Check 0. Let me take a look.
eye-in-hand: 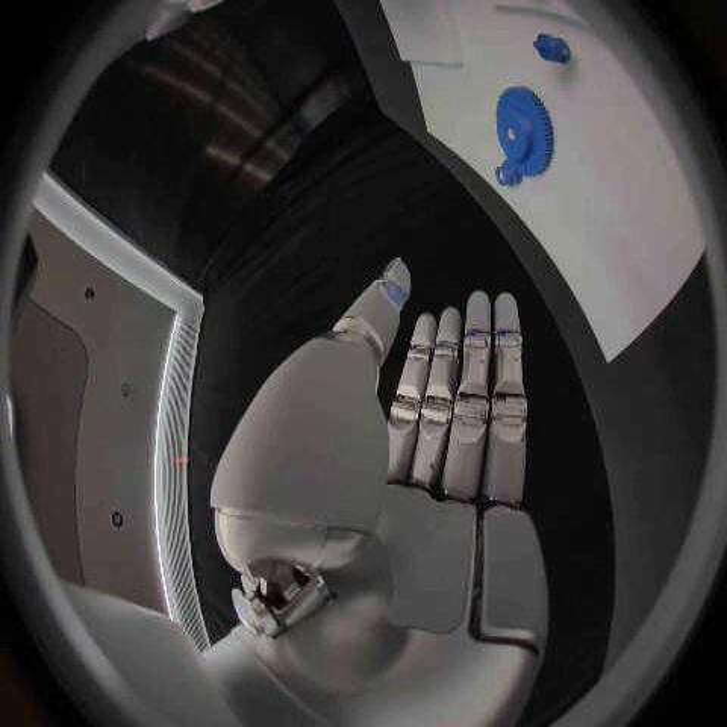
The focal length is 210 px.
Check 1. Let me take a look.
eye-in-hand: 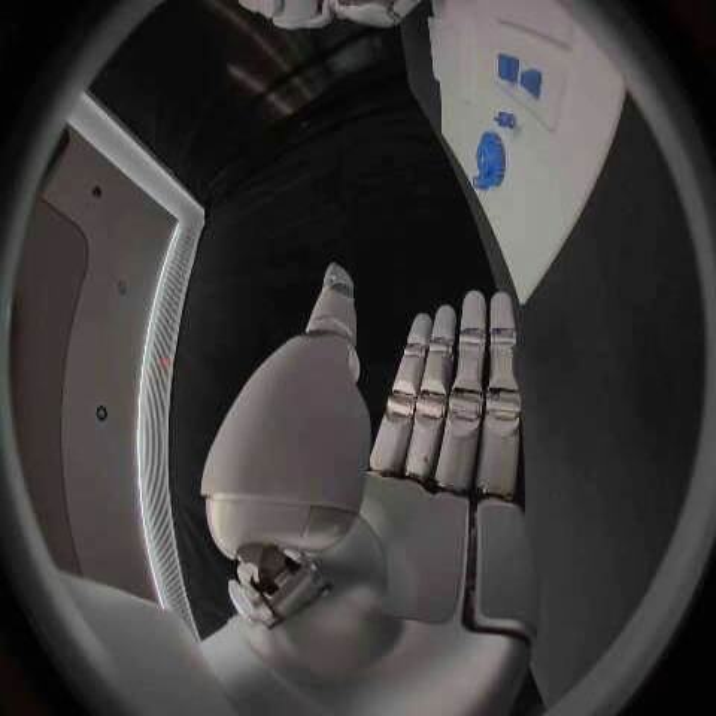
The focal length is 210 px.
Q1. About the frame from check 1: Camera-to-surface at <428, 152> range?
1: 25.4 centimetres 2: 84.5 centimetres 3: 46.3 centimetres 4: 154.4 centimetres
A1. 2

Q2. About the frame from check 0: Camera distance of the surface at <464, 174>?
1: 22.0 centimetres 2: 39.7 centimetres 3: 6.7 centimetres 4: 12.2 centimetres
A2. 1

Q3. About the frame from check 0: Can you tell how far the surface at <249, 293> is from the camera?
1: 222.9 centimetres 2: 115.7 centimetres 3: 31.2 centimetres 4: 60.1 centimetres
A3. 2

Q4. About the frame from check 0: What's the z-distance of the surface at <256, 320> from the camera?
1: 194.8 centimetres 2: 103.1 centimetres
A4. 2

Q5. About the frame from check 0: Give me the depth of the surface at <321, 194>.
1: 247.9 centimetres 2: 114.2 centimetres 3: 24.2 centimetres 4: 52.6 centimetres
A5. 2

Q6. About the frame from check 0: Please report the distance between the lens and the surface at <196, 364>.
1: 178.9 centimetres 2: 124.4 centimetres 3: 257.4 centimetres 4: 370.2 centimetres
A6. 2

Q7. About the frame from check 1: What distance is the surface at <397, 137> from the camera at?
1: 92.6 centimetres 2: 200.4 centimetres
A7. 1

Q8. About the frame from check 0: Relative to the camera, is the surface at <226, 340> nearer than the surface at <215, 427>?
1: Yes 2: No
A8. 2

